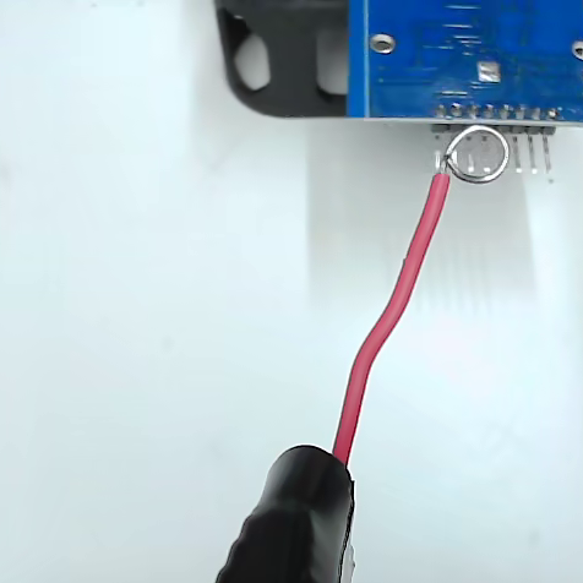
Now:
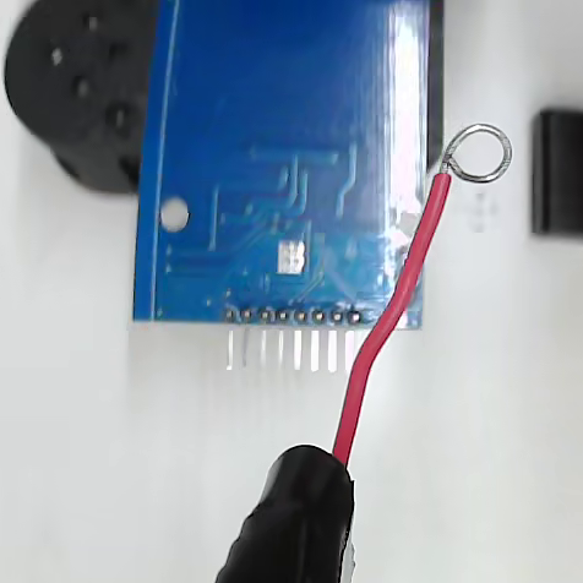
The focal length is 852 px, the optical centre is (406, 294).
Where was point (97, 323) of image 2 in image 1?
[279, 226]
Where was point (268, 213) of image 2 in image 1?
[464, 42]
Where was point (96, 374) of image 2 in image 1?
[277, 271]
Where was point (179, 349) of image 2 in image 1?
[363, 244]
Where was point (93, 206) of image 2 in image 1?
[273, 129]
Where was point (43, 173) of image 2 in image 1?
[221, 105]
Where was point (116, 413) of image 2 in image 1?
[299, 306]
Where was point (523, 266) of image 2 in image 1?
out of view
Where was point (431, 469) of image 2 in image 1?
out of view
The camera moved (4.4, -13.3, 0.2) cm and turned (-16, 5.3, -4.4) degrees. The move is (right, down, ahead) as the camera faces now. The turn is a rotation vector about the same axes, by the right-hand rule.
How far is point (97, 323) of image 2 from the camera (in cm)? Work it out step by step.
Match in image 1: (279, 226)
Lens distortion: too large to triangulate
Estimated depth ≈ 30.4 cm
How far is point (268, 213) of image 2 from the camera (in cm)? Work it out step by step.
Match in image 1: (464, 42)
Lens distortion: too large to triangulate
Estimated depth ≈ 23.8 cm
